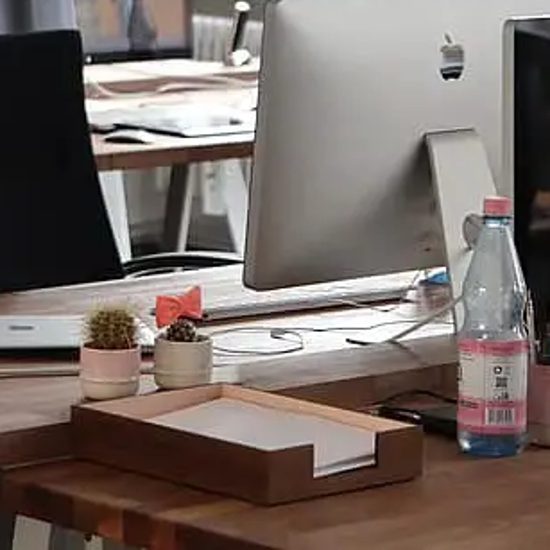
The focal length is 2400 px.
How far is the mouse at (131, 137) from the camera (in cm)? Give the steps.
Edges: (103, 136), (153, 138)
Physical size ≈ 9.4 cm
Size in the image = √((153 - 103)² + (138 - 136)²) = 50 px
Distance = focal length × physical size / size in the image = 2400 × 9.4 / 50 = 451.2 cm
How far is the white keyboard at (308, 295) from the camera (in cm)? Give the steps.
Edges: (205, 309), (412, 287)
Physical size ≈ 26.7 cm
Size in the image = √((412 - 205)² + (309 - 287)²) = 208 px
Distance = focal length × physical size / size in the image = 2400 × 26.7 / 208 = 308.1 cm
